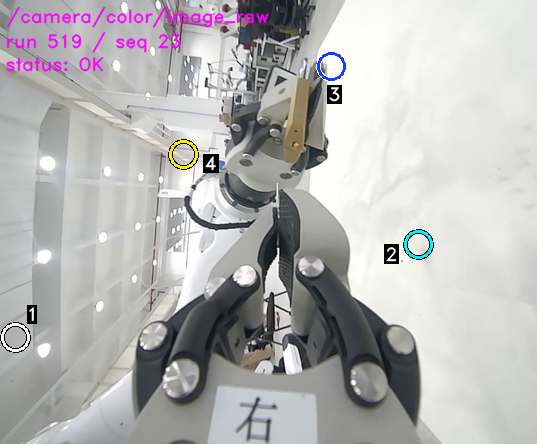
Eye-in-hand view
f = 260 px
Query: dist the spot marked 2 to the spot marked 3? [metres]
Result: 0.43 m.
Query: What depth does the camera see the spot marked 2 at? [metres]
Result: 0.25 m.
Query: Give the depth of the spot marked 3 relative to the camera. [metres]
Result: 0.50 m.
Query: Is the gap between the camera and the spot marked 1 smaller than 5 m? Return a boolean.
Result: True
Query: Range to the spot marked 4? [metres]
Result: 6.27 m.
